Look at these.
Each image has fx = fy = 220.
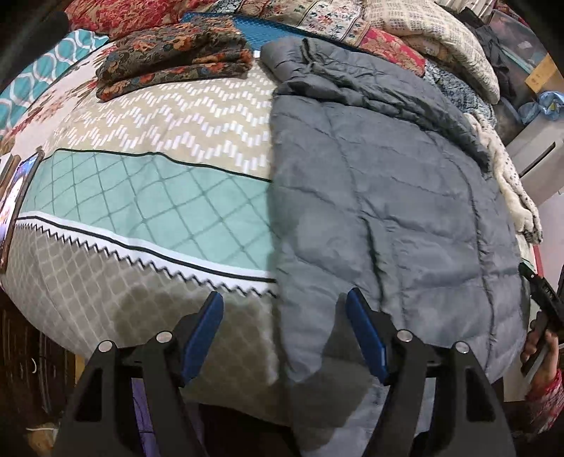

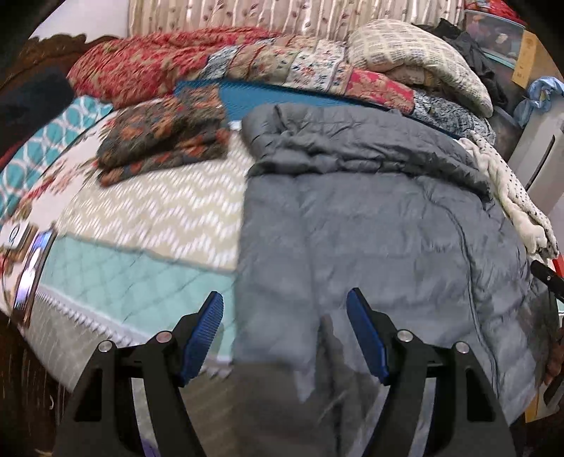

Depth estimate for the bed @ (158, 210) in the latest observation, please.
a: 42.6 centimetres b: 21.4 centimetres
b

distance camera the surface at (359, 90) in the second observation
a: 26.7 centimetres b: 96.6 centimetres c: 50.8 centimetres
c

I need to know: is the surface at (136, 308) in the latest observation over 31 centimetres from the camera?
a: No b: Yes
a

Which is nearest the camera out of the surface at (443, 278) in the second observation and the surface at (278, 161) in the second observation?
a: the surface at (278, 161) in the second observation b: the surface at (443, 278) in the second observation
b

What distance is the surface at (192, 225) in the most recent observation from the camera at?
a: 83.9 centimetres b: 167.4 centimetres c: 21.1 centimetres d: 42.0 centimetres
c

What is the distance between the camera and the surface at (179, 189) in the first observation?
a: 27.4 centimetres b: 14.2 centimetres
b

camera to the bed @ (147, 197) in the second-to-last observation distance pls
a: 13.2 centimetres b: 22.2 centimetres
a

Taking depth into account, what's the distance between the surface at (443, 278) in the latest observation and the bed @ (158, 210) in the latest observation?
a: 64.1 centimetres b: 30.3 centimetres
b

